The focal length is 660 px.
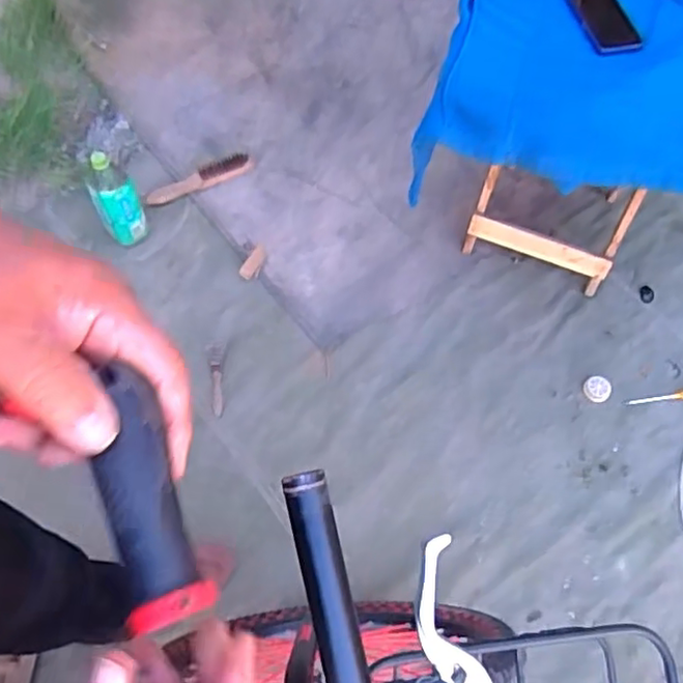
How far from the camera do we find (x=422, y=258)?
1413 mm

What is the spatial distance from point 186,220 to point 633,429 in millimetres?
1064

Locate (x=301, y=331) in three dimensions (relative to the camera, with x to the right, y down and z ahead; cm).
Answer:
(-8.3, -2.1, 138.5)

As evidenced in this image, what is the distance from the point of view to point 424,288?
1396 mm

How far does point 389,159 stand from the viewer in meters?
1.544

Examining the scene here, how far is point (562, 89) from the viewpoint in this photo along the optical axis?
100.8 cm

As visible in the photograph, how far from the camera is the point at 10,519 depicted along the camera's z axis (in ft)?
2.312

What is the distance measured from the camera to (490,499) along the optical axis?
1.211m

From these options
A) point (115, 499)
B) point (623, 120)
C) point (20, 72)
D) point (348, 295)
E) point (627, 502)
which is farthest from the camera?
point (20, 72)

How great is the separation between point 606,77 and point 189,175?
956 millimetres

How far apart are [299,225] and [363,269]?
196 mm

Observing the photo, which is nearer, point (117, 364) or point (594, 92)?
point (117, 364)

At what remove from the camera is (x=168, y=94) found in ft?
5.546

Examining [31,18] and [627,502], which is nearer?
[627,502]

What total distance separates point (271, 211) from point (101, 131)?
1.706 ft

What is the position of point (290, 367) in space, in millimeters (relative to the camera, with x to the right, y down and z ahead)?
(-104, 54, 1366)

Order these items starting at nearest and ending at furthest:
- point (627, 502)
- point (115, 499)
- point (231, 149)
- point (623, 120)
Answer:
point (115, 499) → point (623, 120) → point (627, 502) → point (231, 149)

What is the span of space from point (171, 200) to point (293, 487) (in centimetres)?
136.1

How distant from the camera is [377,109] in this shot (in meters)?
1.713

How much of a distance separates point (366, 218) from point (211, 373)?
1.597 feet

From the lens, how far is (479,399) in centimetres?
129.6

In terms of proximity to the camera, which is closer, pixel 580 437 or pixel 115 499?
pixel 115 499

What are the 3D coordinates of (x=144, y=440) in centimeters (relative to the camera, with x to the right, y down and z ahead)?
(-7.9, 4.0, 26.7)
